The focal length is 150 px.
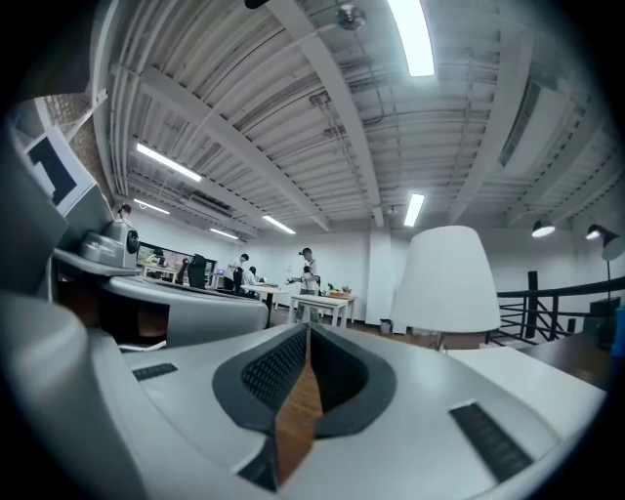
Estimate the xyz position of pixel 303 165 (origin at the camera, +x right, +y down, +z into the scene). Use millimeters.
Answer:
(-149, -1482, 2374)

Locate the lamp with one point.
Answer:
[452, 281]

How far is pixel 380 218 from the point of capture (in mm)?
3175

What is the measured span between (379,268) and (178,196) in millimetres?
5608

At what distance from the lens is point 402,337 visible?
2.462m

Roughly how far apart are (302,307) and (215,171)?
129.64 inches

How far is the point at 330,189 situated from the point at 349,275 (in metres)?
2.291

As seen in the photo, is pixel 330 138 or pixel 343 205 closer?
pixel 330 138

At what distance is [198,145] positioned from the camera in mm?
1840

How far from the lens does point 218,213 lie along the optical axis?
3786mm

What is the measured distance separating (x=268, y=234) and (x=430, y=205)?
5.268m

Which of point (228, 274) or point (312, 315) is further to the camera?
point (228, 274)

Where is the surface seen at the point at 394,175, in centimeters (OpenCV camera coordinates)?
(146.7, -133.0, 225.8)

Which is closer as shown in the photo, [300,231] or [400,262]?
[400,262]

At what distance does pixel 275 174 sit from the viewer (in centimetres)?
239.8

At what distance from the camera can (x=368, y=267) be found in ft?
12.316

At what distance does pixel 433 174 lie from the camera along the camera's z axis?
77.80 inches

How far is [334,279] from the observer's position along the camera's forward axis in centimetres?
408.5
